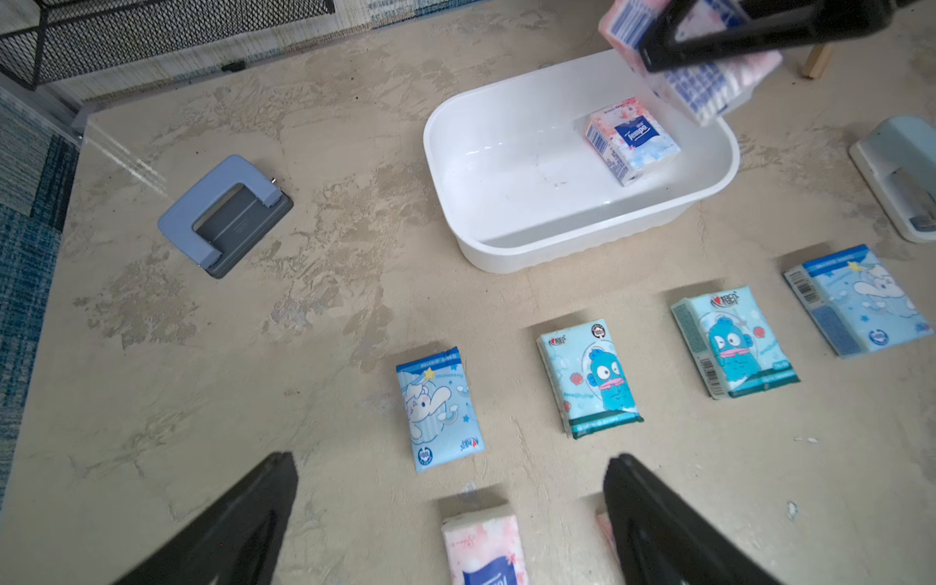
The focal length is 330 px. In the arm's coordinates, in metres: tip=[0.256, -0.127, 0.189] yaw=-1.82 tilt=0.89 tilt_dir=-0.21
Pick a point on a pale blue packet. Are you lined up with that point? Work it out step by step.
Pale blue packet: at (446, 439)
Where the gripper would land if it went straight down: (465, 452)
Gap right in the picture ≈ -0.013 m
Gap up in the picture ≈ 0.007 m
Picture right, in the arm's axes = (cos(yaw), sin(yaw)) = (cos(-1.82), sin(-1.82)) = (-0.247, -0.969)
Picture up, in the arm's axes = (-sin(yaw), cos(yaw)) = (0.969, -0.247)
Move = gap right × picture right + gap up × picture up = -0.013 × (-0.247, -0.969) + 0.007 × (0.969, -0.247) = (0.010, 0.011) m
Goal = tip + move = (0.256, -0.127) + (0.010, 0.011) = (0.266, -0.116) m
Length of the move = √(0.010² + 0.011²) = 0.015 m
Lined up (within 0.02 m)? 0.015 < 0.02, so yes
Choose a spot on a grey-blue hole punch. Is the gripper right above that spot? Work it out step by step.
Grey-blue hole punch: at (229, 210)
Where the gripper would land if it went straight down: (465, 452)
Gap right in the picture ≈ -0.232 m
Gap up in the picture ≈ 0.206 m
Picture right, in the arm's axes = (cos(yaw), sin(yaw)) = (cos(-1.82), sin(-1.82)) = (-0.247, -0.969)
Picture up, in the arm's axes = (-sin(yaw), cos(yaw)) = (0.969, -0.247)
Move = gap right × picture right + gap up × picture up = -0.232 × (-0.247, -0.969) + 0.206 × (0.969, -0.247) = (0.257, 0.174) m
Goal = tip + move = (0.256, -0.127) + (0.257, 0.174) = (0.513, 0.047) m
Length of the move = √(0.257² + 0.174²) = 0.310 m
Lined up (within 0.02 m)? 0.310 ≥ 0.02, so no
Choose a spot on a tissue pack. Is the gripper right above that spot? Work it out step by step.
Tissue pack: at (742, 364)
Where the gripper would land if it went straight down: (465, 452)
Gap right in the picture ≈ 0.199 m
Gap up in the picture ≈ 0.052 m
Picture right, in the arm's axes = (cos(yaw), sin(yaw)) = (cos(-1.82), sin(-1.82)) = (-0.247, -0.969)
Picture up, in the arm's axes = (-sin(yaw), cos(yaw)) = (0.969, -0.247)
Move = gap right × picture right + gap up × picture up = 0.199 × (-0.247, -0.969) + 0.052 × (0.969, -0.247) = (0.001, -0.206) m
Goal = tip + move = (0.256, -0.127) + (0.001, -0.206) = (0.257, -0.333) m
Length of the move = √(0.001² + (-0.206)²) = 0.206 m
Lined up (within 0.02 m)? 0.206 ≥ 0.02, so no
